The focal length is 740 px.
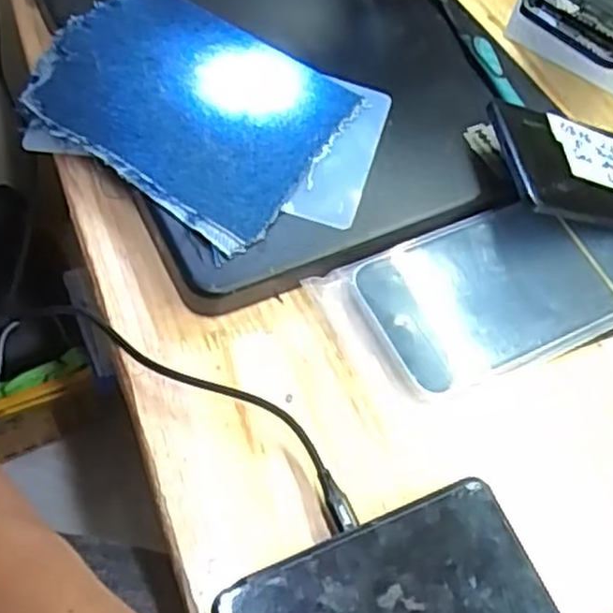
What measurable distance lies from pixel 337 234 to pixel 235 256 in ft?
0.171

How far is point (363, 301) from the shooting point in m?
0.357

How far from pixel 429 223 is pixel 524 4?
0.169 meters

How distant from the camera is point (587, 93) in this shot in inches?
18.81

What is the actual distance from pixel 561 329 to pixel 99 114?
10.25 inches

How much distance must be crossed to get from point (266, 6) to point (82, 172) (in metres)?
0.177

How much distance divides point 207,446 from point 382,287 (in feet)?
0.360

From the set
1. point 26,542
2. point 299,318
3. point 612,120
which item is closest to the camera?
point 26,542

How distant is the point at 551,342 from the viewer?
35.7 cm

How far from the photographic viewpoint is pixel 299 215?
14.59 inches

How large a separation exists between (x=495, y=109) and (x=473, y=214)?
0.058 m

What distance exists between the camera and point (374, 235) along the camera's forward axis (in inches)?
14.68

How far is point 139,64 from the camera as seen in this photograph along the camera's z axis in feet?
1.320

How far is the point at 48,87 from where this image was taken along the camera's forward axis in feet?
1.309

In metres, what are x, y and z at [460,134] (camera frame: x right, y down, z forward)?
(0.088, -0.099, 0.412)

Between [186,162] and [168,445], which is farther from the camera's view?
[186,162]

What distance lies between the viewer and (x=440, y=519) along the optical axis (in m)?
0.305

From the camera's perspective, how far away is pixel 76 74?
397mm

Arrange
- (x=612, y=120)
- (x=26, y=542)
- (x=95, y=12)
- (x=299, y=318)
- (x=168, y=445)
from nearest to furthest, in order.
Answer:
(x=26, y=542), (x=168, y=445), (x=299, y=318), (x=95, y=12), (x=612, y=120)

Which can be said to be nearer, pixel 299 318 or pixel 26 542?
pixel 26 542

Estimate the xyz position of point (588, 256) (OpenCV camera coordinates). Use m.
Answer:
(0.143, -0.026, 0.369)

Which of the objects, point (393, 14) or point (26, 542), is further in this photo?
point (393, 14)

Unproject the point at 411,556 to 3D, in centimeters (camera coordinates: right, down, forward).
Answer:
(4.1, 9.6, 29.5)
